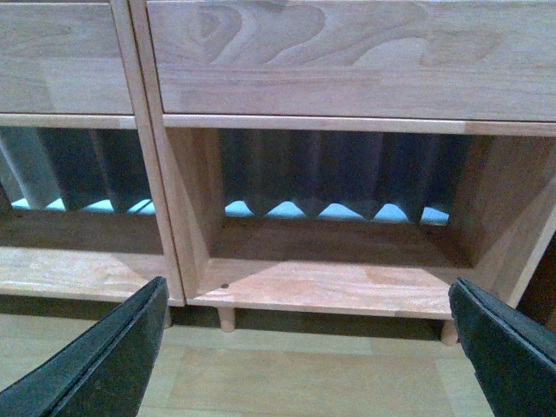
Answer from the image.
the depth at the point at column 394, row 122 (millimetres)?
435 millimetres
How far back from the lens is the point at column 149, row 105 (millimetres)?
454 millimetres
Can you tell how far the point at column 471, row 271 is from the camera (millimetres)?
728 millimetres
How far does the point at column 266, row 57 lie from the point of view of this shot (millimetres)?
408 millimetres
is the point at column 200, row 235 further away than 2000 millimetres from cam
no
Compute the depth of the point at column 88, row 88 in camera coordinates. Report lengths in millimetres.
447 millimetres
